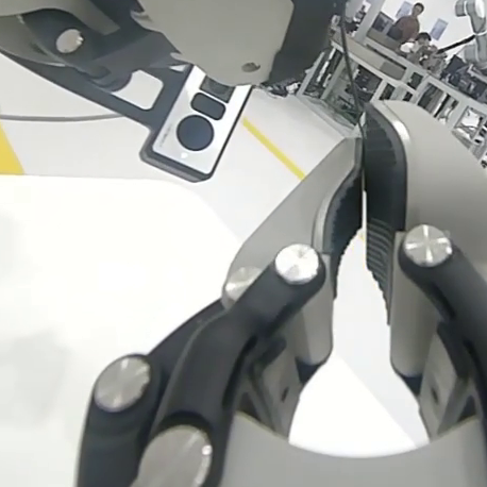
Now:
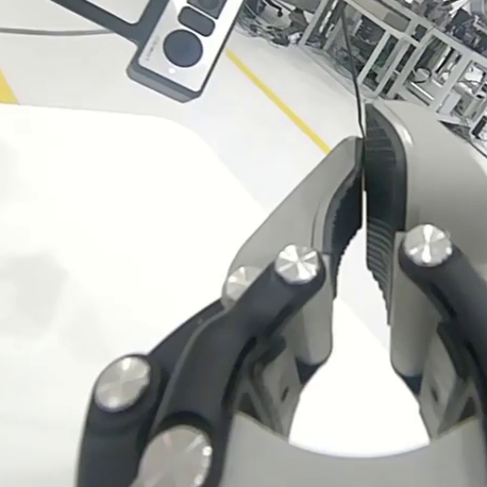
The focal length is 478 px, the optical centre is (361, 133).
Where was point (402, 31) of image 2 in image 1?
[398, 79]
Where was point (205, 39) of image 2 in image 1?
[216, 123]
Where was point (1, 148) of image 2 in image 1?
[6, 221]
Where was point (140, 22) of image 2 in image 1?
[154, 108]
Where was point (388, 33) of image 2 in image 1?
[385, 81]
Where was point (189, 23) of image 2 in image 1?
[202, 108]
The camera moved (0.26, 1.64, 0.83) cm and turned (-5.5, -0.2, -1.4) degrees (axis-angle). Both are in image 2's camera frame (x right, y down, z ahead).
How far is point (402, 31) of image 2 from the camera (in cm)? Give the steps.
Match in image 1: (398, 79)
Lens distortion: small
Without the rotation = (398, 79) rotated by (5.5, 0.2, 1.4) degrees = (402, 33)
Shift in y = 33 - 31 = 2 px, too small to triangulate
Depth ≈ 386.9 cm
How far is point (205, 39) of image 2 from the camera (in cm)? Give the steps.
Match in image 1: (216, 123)
Lens distortion: small
Without the rotation = (216, 123) rotated by (5.5, 0.2, 1.4) degrees = (218, 73)
Shift in y = 73 - 39 = 34 px
Pixels from centre = 73 - 133 = -60 px
Depth = (focal length × move down - pixels from centre × move ahead) / shift = (478 × 1.64 - (-60) × 0.83) / 34 = (783.92 - (-49.8)) / 34 = 833.72 / 34 = 24.5 cm
